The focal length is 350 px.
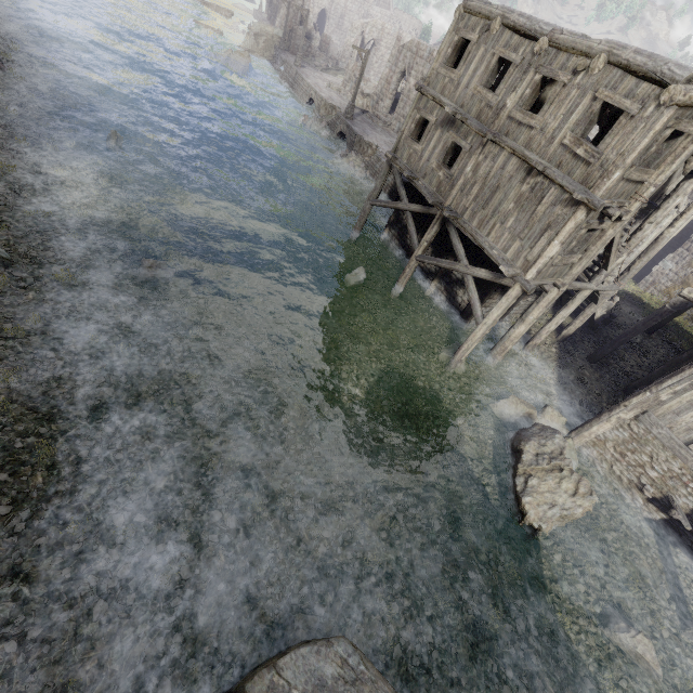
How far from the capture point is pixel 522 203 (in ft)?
37.6

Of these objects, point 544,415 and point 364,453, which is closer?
point 364,453

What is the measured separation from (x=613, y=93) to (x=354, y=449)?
11913 millimetres

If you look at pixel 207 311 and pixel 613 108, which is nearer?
pixel 207 311

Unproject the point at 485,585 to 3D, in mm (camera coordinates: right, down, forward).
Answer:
(3523, 6045, 8773)

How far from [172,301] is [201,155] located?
1344 centimetres

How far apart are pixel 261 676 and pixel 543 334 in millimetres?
15502

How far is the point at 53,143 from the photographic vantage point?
50.7 feet

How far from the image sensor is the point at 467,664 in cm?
747

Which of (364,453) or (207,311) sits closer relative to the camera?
(364,453)

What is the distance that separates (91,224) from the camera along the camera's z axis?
1283cm

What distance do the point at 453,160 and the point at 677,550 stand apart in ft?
60.6

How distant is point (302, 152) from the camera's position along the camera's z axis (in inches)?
1036

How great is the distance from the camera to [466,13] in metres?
12.8

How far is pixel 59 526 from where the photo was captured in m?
6.47

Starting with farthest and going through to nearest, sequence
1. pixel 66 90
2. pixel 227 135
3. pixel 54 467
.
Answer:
pixel 227 135
pixel 66 90
pixel 54 467

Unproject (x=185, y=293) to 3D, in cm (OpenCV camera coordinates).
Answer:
(-571, -187, 1231)

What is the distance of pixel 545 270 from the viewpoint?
11547mm

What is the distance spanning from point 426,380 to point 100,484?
10.4 meters

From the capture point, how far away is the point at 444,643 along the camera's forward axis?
758 centimetres

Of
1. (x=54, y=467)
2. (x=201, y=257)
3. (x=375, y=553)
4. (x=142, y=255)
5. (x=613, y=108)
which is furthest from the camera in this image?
(x=613, y=108)

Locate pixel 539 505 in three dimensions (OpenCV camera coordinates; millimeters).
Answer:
(5229, 4292, 9375)

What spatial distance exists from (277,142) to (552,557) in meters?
29.1
